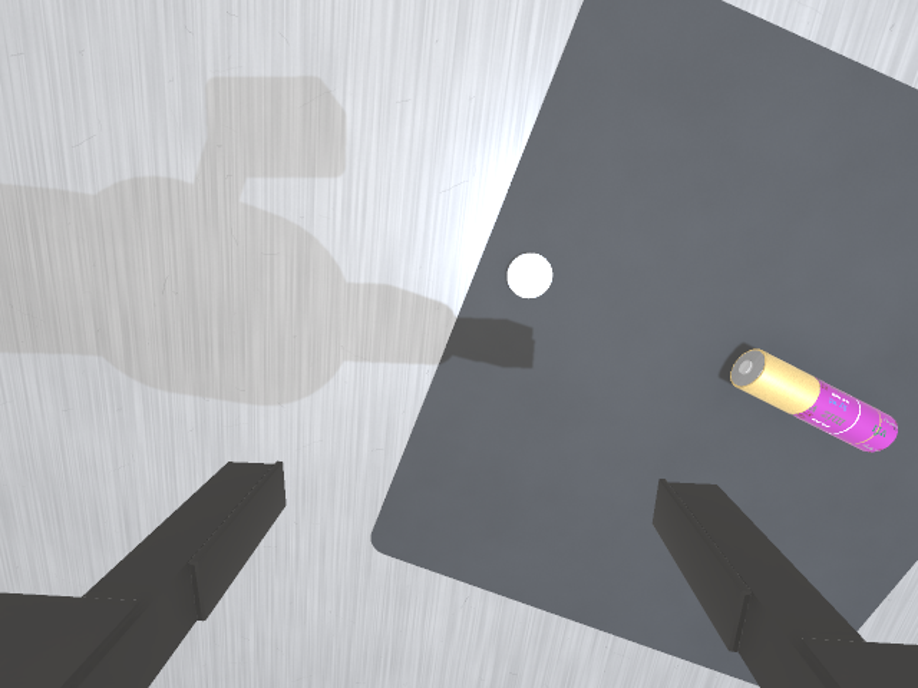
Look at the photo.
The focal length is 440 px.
Operator: Ignoring left-right and up-down, how far ahead of the fingers along the approach axis is the coin seen at (530, 275)? A rough figure will do.
Robot: The gripper's remaining advance to be level with the coin seen at (530, 275) is 95 millimetres.
Operator: how far is the spot at (814, 32) in front of gripper along the direction its pointing
A rough figure will do.
Robot: Measured along the approach axis, the fingertips are short of the spot at (814, 32) by 94 millimetres.
Operator: Along the approach vector, what's the offset from the TCP to the battery seen at (814, 400)? A rough figure will do.
Robot: The remaining forward travel before the fingers are even with the battery seen at (814, 400) is 80 millimetres.
Operator: Tell the distance of the fingers tips to the spot at (134, 66). A rough figure will do.
Robot: Right now, the spot at (134, 66) is 204 millimetres from the gripper tips.
Operator: If the end effector should aim straight at the coin seen at (530, 275), what in-plane move is needed? A rough figure will do.
Robot: In the plane perpendicular to the gripper's axis, the tool must move to align with the coin seen at (530, 275) by 24 millimetres to the right and 42 millimetres up.
Operator: You're trying to reach the battery seen at (814, 400). Move left or right?
Robot: With respect to the fingers, the battery seen at (814, 400) is located on the right.
Operator: how much do we translate the arm in the plane at right angles to the fingers to target the spot at (814, 32)
A rough figure will do.
Robot: To aim the arm at the spot at (814, 32), jog it 123 millimetres to the right and 130 millimetres up.
Operator: Distance from the jaw tips to the spot at (148, 419) along the approach axis? A rough figure will do.
Robot: The remaining forward travel before the fingers are even with the spot at (148, 419) is 100 millimetres.
